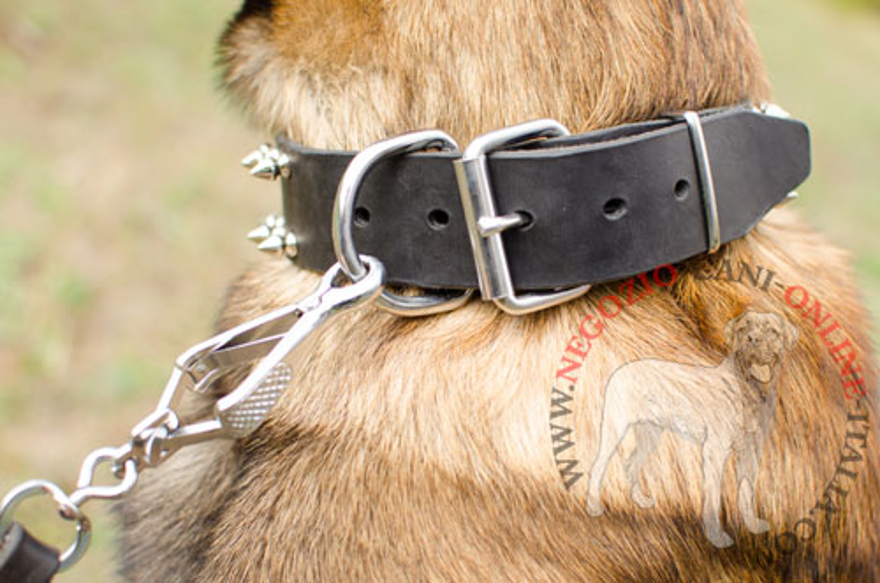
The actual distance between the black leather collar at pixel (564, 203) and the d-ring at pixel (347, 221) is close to 6.2 centimetres.
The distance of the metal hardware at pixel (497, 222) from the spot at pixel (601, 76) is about 5.6 centimetres.
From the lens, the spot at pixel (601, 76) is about 35.4 centimetres away.
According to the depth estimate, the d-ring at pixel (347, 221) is 34.1 centimetres from the camera.
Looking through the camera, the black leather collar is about 34.3 centimetres away.
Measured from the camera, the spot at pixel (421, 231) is 35.3 centimetres away.
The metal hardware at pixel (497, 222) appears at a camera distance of 33.9 centimetres.
